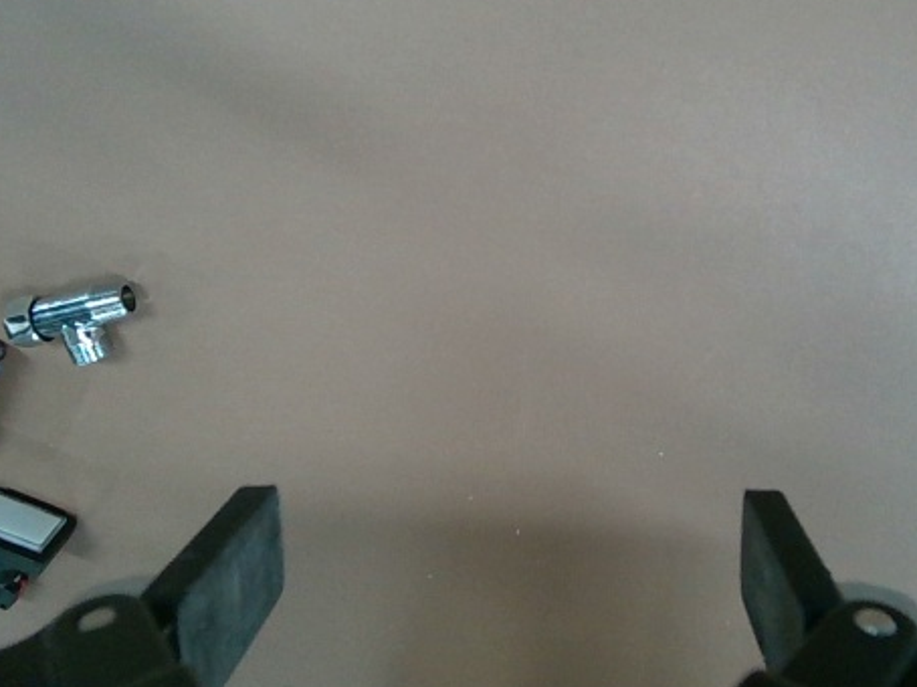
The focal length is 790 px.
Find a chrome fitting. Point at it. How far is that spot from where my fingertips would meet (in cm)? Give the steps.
Where the fingertips would meet: at (510, 532), depth ≈ 16.4 cm
Chrome fitting: at (75, 318), depth ≈ 39.4 cm
Ahead = object depth − fingertip depth = 39.4 − 16.4 = 23.0 cm
Right of the fingertips ≈ -23.5 cm
Down from the fingertips ≈ -2.1 cm
Distance = √(ahead² + right² + down²) = √(23.0² + (-23.5)² + (-2.1)²) = 32.9 cm
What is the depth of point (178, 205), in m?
0.404
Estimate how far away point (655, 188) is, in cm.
41.9
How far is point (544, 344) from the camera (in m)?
0.435
